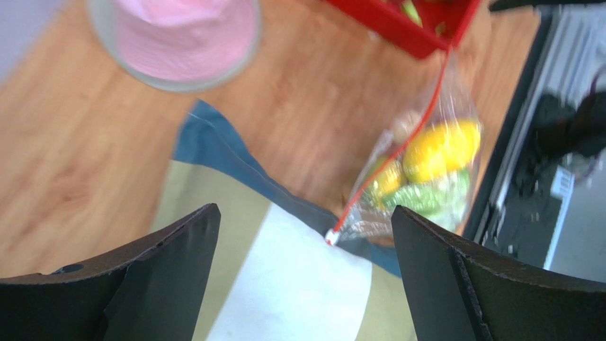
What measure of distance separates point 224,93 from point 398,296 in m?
0.371

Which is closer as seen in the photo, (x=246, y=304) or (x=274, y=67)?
(x=246, y=304)

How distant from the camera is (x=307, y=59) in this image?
0.500m

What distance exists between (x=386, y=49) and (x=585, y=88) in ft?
1.339

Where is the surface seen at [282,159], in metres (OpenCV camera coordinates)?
(-0.038, -0.021, 0.470)

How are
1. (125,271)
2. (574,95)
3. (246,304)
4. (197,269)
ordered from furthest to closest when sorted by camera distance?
(574,95) → (246,304) → (197,269) → (125,271)

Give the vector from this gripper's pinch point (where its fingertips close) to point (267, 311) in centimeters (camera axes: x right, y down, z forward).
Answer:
(-3.7, 11.2, 14.2)

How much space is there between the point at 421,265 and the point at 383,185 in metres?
0.270

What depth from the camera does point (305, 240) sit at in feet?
1.086

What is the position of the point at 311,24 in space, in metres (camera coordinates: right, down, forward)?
(0.007, -0.249, 0.511)

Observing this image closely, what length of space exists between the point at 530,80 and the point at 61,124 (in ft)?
2.582

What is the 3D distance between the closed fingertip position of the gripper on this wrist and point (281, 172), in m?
0.321

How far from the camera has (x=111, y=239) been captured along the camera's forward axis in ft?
1.359

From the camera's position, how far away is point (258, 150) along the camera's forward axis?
0.465m

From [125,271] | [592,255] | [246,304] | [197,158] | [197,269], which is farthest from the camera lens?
[592,255]

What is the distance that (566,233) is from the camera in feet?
1.745

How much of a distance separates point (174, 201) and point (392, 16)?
15.64 inches

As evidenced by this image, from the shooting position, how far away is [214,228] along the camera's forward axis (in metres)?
0.140

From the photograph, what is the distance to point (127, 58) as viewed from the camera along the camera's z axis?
1.383 ft

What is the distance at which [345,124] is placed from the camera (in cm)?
49.5

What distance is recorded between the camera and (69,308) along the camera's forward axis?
5.5 cm

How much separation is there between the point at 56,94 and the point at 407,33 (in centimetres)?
52.3

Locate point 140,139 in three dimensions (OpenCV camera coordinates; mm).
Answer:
(-239, -49, 439)

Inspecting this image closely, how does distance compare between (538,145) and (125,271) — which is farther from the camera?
(538,145)

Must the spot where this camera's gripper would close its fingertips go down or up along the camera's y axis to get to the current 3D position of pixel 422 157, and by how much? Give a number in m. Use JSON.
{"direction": "up", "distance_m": 0.037}

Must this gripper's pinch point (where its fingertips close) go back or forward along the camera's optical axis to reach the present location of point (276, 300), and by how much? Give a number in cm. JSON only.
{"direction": "forward", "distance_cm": 14.7}
